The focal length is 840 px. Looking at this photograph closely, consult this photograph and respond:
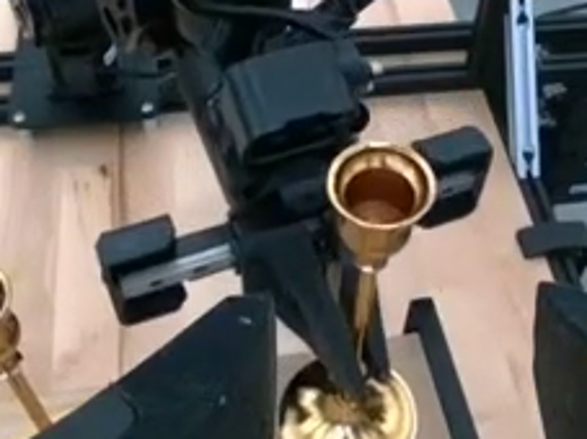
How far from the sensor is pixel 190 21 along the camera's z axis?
0.384 meters

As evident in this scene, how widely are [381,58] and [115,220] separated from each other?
0.295 m

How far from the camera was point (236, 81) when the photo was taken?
335 mm

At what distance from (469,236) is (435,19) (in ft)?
0.852

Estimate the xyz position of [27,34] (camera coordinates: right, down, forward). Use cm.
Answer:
(-21.9, -15.4, 69.6)

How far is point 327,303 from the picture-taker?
1.171ft

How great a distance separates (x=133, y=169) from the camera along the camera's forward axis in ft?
2.323

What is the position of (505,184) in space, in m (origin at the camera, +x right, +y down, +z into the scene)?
(0.182, -0.030, 0.708)

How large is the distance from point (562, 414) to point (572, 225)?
611 mm

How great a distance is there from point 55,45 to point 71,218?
14.0 cm

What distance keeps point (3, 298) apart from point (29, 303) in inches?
14.24

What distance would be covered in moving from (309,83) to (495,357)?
34.6 centimetres

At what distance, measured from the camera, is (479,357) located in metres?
0.610

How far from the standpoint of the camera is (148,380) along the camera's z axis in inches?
3.07

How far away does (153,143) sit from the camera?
2.383ft

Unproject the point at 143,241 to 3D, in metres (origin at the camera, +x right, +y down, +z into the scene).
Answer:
(-0.062, 0.009, 0.353)

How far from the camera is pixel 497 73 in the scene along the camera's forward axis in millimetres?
746

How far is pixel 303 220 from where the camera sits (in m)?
0.367
